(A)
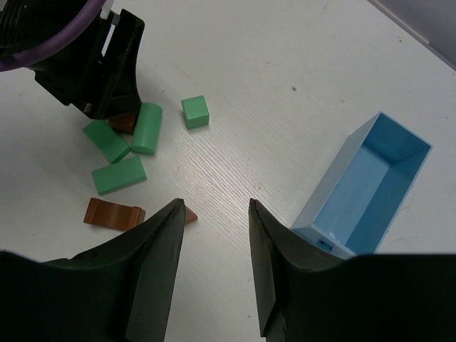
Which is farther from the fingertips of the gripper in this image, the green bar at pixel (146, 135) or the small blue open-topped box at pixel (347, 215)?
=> The small blue open-topped box
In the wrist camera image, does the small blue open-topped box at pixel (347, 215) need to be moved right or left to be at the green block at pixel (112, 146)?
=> Left
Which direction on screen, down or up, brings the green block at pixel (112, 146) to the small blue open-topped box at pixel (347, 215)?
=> Down
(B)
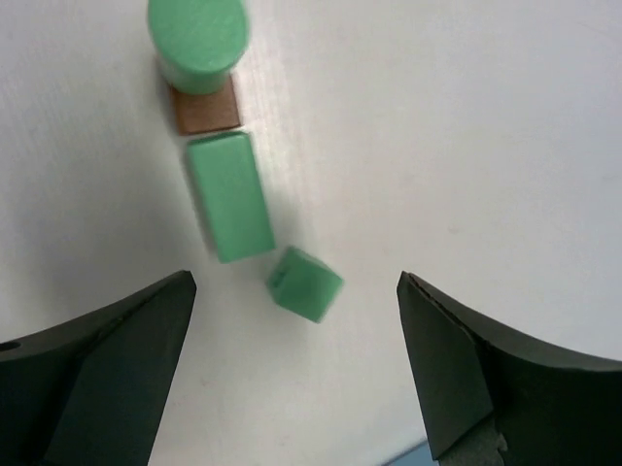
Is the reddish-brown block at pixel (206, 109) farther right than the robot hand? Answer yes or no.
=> No
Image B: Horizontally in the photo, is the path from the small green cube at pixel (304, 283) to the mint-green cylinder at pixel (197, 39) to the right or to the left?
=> Left
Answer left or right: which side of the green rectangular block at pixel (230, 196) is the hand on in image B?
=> Right
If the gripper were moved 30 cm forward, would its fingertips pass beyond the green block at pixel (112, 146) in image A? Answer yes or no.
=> Yes
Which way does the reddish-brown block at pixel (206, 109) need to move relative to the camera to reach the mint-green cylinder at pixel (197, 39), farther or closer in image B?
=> Closer
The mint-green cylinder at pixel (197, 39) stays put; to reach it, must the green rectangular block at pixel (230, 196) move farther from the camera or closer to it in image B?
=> Closer
